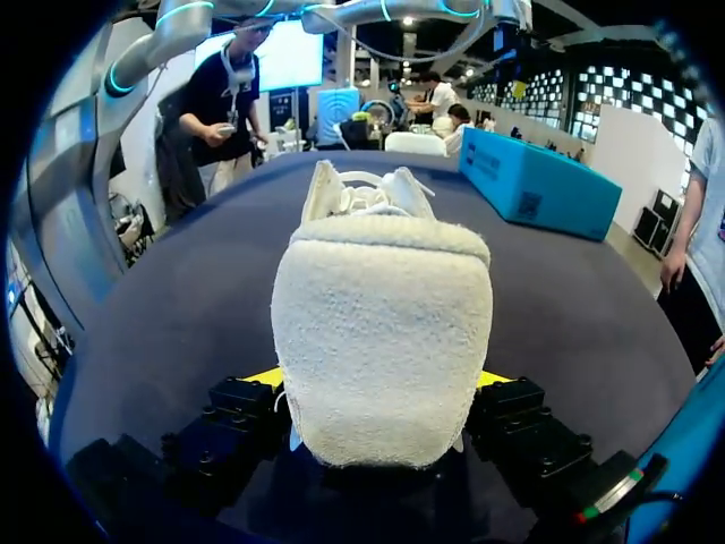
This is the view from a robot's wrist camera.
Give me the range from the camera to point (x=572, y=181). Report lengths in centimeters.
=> 29.6 cm.
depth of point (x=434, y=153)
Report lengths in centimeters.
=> 143.5 cm.
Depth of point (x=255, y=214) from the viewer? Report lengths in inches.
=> 14.1 in.
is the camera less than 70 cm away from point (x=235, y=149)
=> No.
